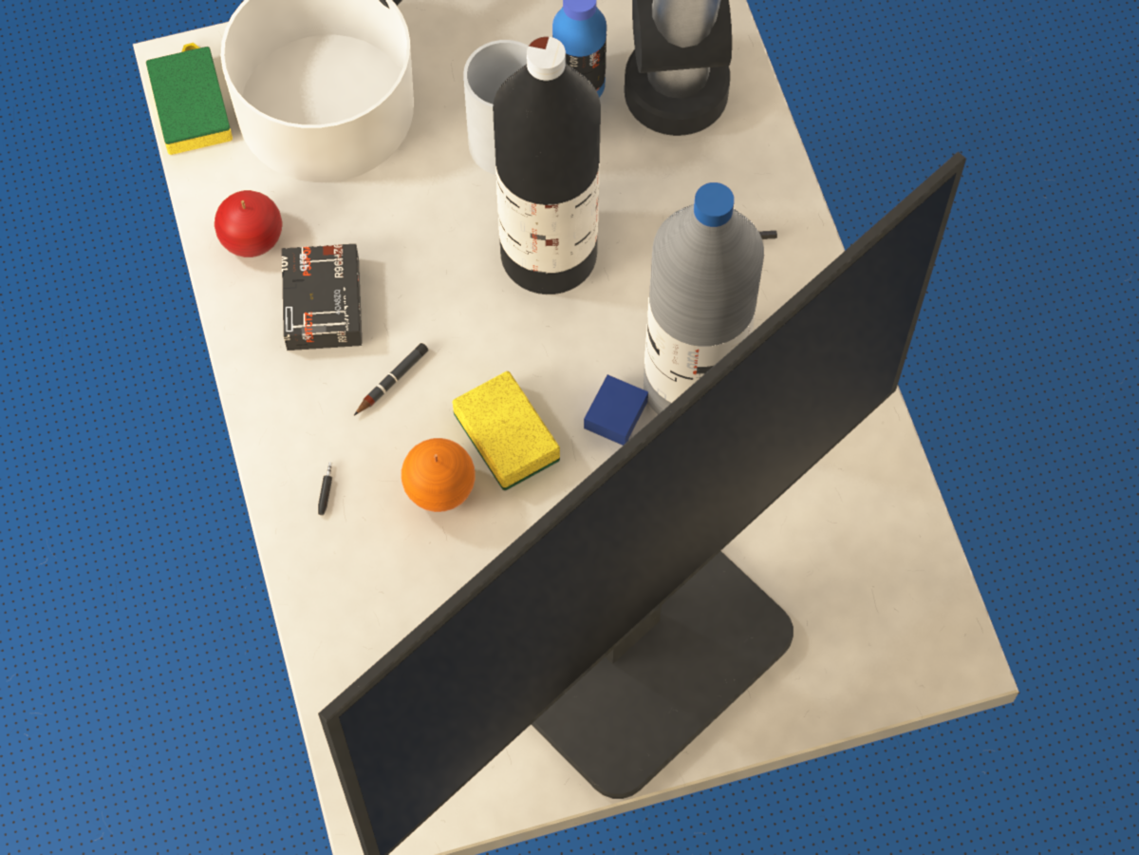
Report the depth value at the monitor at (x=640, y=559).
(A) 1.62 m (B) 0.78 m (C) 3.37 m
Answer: A
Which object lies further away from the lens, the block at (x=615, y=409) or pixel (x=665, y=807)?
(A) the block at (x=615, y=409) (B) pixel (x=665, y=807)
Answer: B
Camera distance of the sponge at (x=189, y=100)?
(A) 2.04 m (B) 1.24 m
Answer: A
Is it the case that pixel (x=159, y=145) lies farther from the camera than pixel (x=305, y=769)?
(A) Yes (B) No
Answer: B
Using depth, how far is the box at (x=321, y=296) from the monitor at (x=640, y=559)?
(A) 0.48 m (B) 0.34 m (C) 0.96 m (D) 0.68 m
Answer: A
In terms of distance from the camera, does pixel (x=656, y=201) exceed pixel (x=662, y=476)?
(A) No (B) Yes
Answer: B
